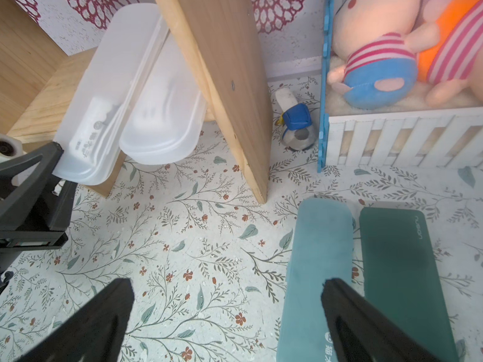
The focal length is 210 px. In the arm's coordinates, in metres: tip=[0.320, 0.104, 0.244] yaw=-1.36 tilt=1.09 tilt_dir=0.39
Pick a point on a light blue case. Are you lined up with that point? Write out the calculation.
Light blue case: pixel (318, 242)
Where the gripper would land if lowered vertically: (283, 313)
Gap right in the picture ≈ 0.062 m
Gap up in the picture ≈ 0.082 m
Picture right, in the arm's axes = (cos(yaw), sin(yaw)) = (cos(-1.36), sin(-1.36)) = (0.209, -0.978)
Picture up, in the arm's axes = (-sin(yaw), cos(yaw)) = (0.978, 0.209)
Move = gap right × picture right + gap up × picture up = 0.062 × (0.209, -0.978) + 0.082 × (0.978, 0.209) = (0.093, -0.043) m
Goal = tip + move = (0.320, 0.104) + (0.093, -0.043) = (0.413, 0.061) m
Length of the move = √(0.093² + (-0.043)²) = 0.102 m
Lined up (within 0.02 m)? 0.102 ≥ 0.02, so no
